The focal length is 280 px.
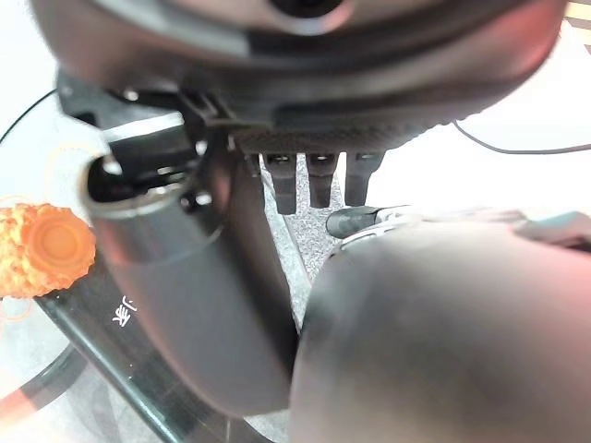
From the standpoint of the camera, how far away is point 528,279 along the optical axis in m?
0.08

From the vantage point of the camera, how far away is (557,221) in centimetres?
11.0

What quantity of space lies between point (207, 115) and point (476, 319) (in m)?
0.08

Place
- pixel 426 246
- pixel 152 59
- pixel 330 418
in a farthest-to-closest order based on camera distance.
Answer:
1. pixel 426 246
2. pixel 330 418
3. pixel 152 59

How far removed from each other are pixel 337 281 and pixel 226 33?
0.261 feet

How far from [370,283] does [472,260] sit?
0.03m

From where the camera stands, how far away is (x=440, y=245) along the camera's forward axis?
3.86 inches

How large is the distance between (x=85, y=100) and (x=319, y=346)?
0.256ft

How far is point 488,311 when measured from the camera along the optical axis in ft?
0.23

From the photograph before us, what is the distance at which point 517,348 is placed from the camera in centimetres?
6.2

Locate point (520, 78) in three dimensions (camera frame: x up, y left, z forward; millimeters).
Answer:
(27, -41, 50)

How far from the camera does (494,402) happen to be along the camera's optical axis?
0.06 m

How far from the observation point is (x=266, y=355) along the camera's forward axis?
0.222 ft

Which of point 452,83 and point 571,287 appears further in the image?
point 571,287

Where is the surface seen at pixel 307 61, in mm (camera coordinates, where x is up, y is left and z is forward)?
(28, -2, 45)

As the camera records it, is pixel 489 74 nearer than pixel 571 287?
Yes

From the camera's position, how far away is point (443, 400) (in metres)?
0.06

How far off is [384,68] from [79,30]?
4.8cm

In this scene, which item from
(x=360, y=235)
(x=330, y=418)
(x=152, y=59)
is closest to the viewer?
(x=152, y=59)

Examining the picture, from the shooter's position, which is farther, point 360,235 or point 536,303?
point 360,235

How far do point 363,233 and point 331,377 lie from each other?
85 millimetres

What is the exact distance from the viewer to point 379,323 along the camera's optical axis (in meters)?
0.08

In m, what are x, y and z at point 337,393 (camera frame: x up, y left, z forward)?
(-0.040, -0.011, 0.067)
